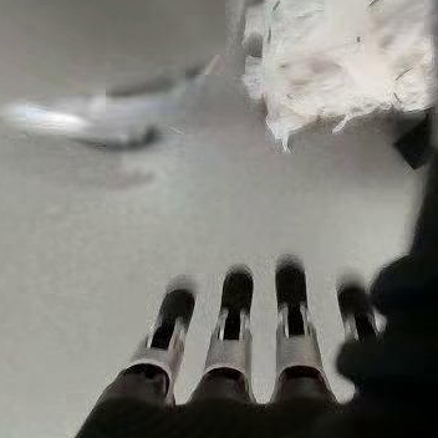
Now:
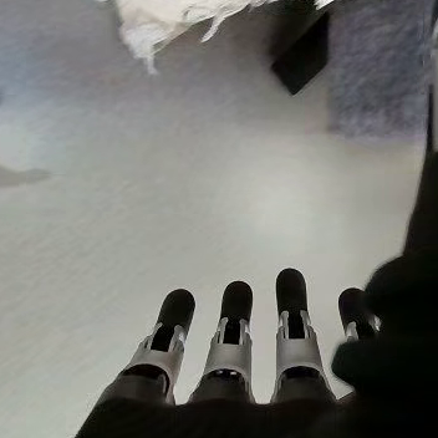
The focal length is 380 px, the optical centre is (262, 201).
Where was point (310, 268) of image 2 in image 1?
hidden
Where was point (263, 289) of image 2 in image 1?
hidden
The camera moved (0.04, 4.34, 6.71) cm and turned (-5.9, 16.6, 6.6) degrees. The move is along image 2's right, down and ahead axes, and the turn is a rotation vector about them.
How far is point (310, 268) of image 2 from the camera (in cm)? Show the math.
In image 1: hidden, so can't triangulate
Estimated depth: about 73.3 cm
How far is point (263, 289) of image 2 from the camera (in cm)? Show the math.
In image 1: hidden, so can't triangulate
Estimated depth: about 67.1 cm
